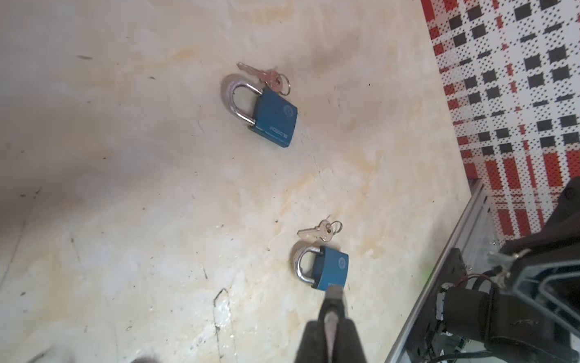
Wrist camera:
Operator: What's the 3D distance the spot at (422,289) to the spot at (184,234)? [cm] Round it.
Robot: Measured in 3D, the distance from the spot at (422,289) to the spot at (184,234) is 34 cm.
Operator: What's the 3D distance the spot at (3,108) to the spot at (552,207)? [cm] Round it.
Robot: Measured in 3D, the distance from the spot at (3,108) to the spot at (552,207) is 75 cm.
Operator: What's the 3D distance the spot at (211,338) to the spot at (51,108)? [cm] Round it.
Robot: Measured in 3D, the distance from the spot at (211,338) to the spot at (51,108) is 16 cm.
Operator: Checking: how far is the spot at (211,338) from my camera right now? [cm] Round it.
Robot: The depth of the spot at (211,338) is 21 cm.
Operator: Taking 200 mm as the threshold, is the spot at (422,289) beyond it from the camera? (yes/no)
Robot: Yes.
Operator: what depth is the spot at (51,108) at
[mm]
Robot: Looking through the camera, the spot at (51,108) is about 169 mm away.
